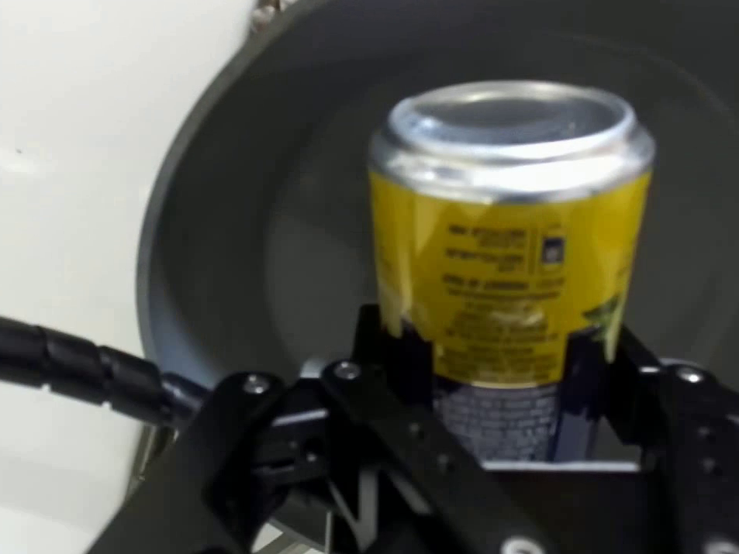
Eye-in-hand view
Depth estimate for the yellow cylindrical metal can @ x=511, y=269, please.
Looks like 114 mm.

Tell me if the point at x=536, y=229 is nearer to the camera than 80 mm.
No.

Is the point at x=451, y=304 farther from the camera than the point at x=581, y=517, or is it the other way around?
I'd go with the point at x=451, y=304.

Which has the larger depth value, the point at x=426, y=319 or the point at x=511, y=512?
The point at x=426, y=319 is further away.

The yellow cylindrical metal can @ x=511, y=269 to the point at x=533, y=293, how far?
Around 8 mm.

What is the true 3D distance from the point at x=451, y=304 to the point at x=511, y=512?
The distance is about 54 mm.

